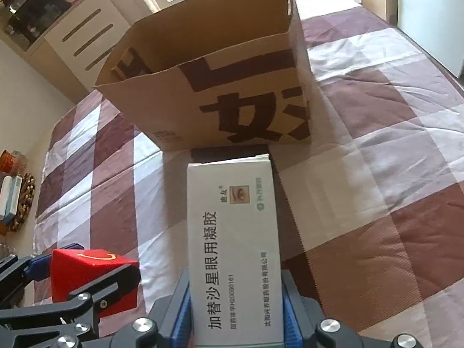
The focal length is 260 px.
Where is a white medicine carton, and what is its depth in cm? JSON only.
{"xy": [234, 260], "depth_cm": 10.2}
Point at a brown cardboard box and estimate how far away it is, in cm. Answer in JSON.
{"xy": [215, 68], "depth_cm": 20.5}
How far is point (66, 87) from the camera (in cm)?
111.1
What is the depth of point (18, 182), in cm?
54.4
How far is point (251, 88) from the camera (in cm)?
22.9
